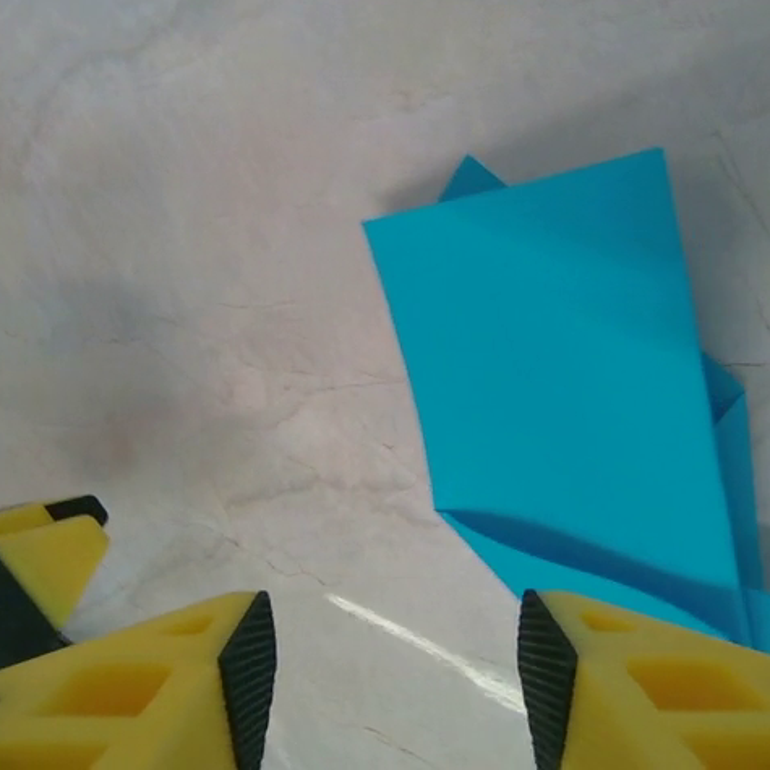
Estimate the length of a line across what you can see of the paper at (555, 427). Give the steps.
Real size ≈ 9.5 cm
Endpoints: (428, 464), (736, 377)
Size in pixels = √((736 − 428)² + (464 − 377)²) = 320 px
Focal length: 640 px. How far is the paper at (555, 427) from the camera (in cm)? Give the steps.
Distance from the camera = focal length × real size ÷ size in pixels = 640 × 9.5 ÷ 320 = 19.0 cm
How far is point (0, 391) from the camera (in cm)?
39.8
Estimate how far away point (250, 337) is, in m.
0.25
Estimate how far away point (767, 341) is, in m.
0.14
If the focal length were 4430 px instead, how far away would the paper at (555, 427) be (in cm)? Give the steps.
Distance from the camera = focal length × real size ÷ size in pixels = 4430 × 9.5 ÷ 320 = 131.5 cm
